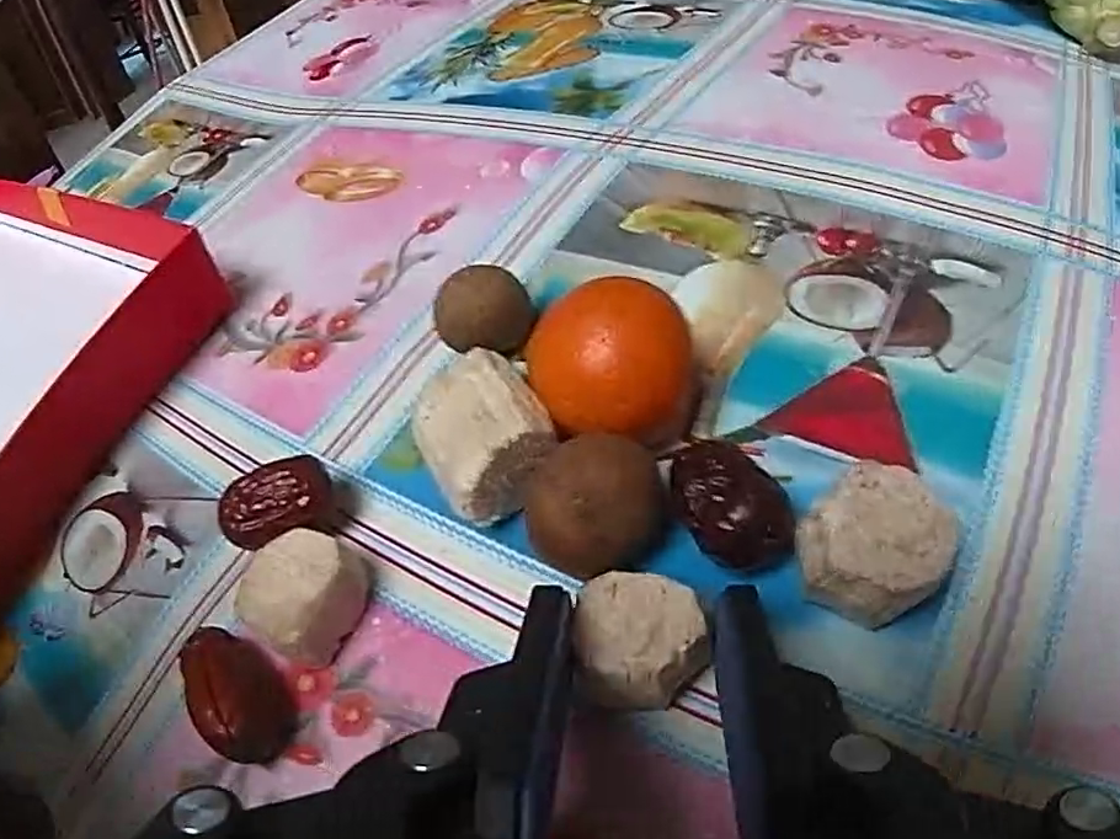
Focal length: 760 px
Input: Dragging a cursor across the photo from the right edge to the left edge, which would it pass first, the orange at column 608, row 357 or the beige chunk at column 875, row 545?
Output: the beige chunk
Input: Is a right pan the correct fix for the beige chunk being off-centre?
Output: yes
